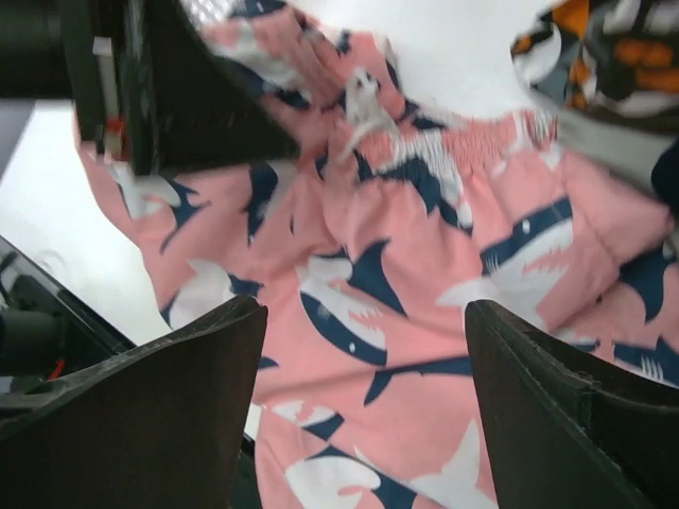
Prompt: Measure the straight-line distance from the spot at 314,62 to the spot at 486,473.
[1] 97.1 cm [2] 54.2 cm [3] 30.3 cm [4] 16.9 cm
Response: 3

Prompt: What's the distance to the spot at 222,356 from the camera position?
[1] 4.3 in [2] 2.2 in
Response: 1

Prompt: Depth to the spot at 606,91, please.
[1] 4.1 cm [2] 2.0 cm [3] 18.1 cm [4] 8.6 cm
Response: 3

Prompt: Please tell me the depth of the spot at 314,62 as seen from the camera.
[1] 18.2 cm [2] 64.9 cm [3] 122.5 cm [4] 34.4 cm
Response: 4

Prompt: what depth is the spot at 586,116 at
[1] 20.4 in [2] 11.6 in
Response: 2

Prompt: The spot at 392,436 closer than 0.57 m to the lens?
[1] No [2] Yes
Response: 2

